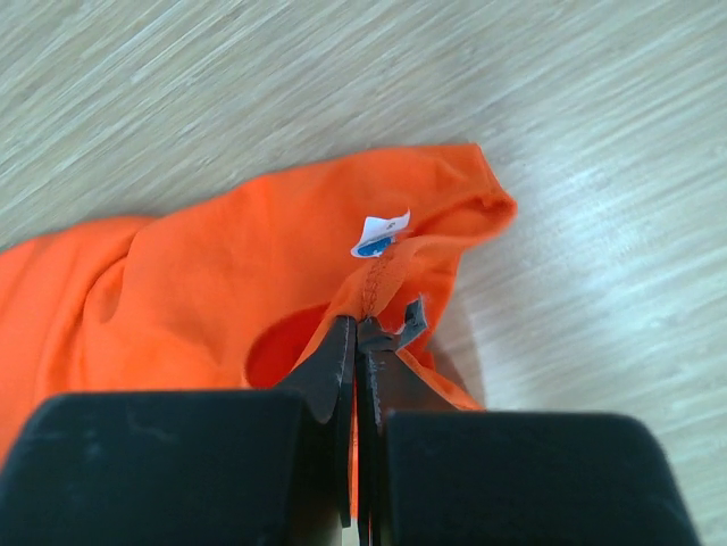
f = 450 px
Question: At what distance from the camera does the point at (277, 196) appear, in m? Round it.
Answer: Depth: 0.27 metres.

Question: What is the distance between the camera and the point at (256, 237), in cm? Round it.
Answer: Approximately 28 centimetres.

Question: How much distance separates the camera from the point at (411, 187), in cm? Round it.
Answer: It's 26 centimetres away.

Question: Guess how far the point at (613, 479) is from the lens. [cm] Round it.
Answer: It's roughly 3 centimetres from the lens.

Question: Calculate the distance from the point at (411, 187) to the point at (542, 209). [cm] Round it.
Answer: Around 8 centimetres, point to point.

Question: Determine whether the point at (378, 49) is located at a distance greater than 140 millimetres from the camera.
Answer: Yes.

